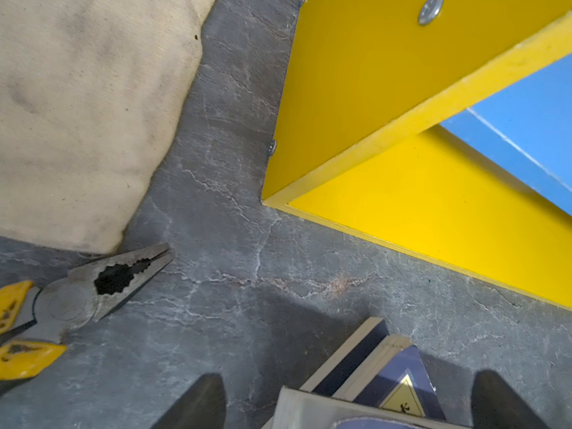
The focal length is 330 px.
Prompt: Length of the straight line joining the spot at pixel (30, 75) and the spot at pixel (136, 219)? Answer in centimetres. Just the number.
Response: 7.6

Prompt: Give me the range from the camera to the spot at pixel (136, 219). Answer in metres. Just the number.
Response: 0.189

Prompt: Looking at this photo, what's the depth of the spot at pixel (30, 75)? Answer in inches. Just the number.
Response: 6.9

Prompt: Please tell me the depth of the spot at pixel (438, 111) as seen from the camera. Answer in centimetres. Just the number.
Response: 10.4

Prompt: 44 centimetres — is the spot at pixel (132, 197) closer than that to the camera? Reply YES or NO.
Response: YES.

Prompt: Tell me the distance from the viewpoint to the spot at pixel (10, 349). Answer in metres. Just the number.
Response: 0.146

